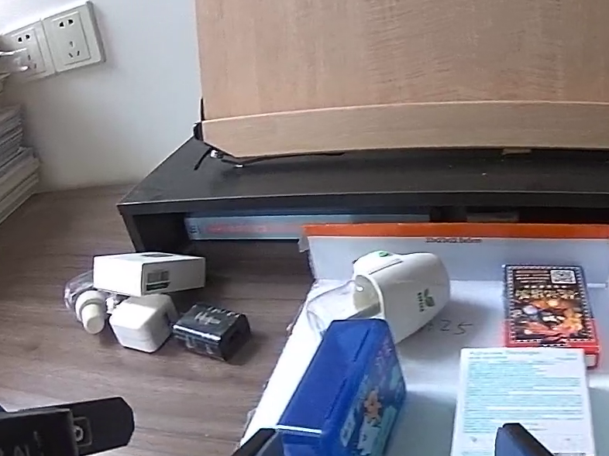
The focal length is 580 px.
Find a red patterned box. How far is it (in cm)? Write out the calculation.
Position in the image: (550, 311)
Edge pixels: (504, 315), (592, 315)
Apparent size = 592 − 504 = 88 px
Physical size ≈ 5.6 cm
Depth = focal length × physical size ÷ apparent size = 580 × 5.6 ÷ 88 = 36.9 cm
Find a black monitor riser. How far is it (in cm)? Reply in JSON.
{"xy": [430, 203], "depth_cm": 39.4}
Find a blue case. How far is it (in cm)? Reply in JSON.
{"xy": [352, 404], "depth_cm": 26.8}
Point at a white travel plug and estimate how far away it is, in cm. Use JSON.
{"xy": [143, 324], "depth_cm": 39.5}
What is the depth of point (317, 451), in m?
0.250
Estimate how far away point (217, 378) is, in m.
0.377
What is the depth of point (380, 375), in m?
0.297
